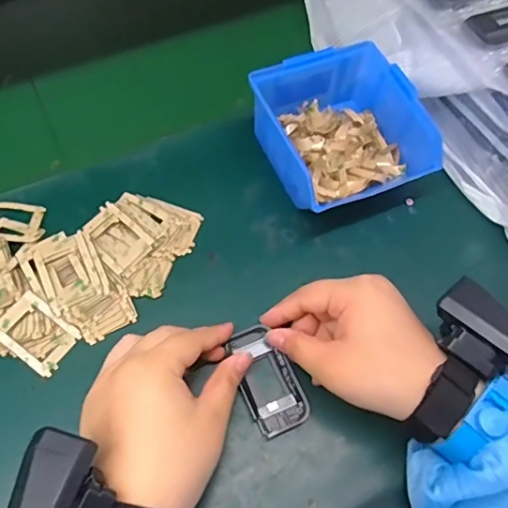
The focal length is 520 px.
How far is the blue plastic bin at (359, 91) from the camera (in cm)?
45.0
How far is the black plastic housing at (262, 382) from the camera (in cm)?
37.2
